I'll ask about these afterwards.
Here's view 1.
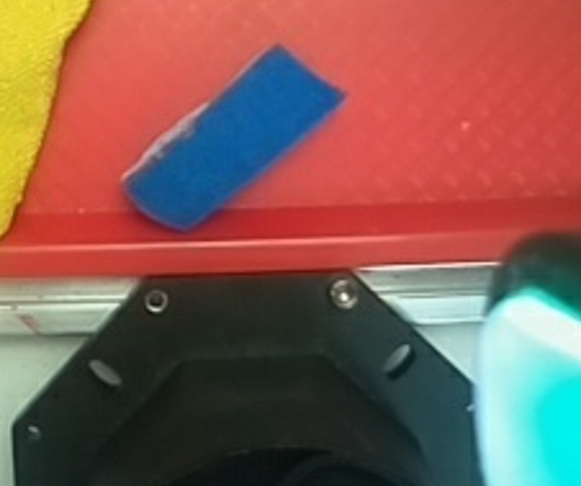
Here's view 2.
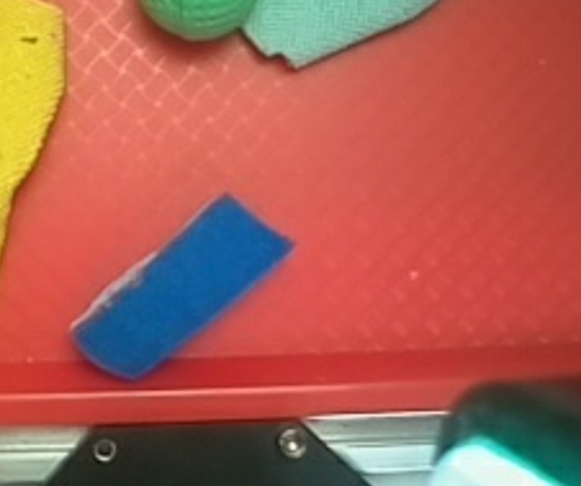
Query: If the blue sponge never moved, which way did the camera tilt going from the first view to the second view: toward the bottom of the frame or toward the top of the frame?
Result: toward the top of the frame
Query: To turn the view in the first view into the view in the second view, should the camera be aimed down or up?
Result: up
